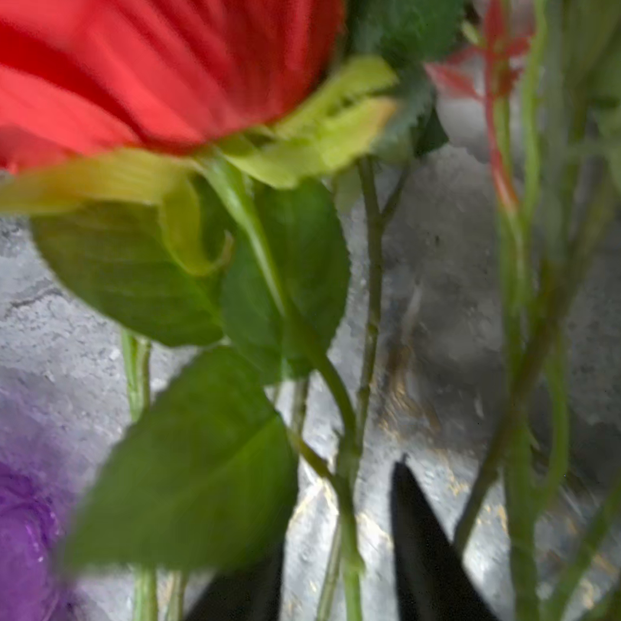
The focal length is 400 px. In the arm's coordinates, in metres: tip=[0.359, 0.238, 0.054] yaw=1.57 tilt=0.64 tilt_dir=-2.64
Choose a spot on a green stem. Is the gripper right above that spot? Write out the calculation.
Green stem: pixel (148, 604)
Spot straight below the gripper: (377, 433)
Gap right in the picture: about -0.076 m
Gap up in the picture: about -0.056 m
Picture right, in the arm's axes = (cos(yaw), sin(yaw)) = (cos(1.57), sin(1.57)) = (0.001, 1.000)
Picture up, in the arm's axes = (-sin(yaw), cos(yaw)) = (-1.000, 0.001)
Move = gap right * picture right + gap up * picture up = -0.076 * (0.001, 1.000) + (-0.056) * (-1.000, 0.001) = (0.056, -0.076) m
Target = tip + move = (0.359, 0.238) + (0.056, -0.076) = (0.415, 0.162) m
Distance to move = sqrt(0.056^2 + (-0.076)^2) = 0.094 m
Lined up (within 0.02 m)? 0.094 >= 0.02, so no
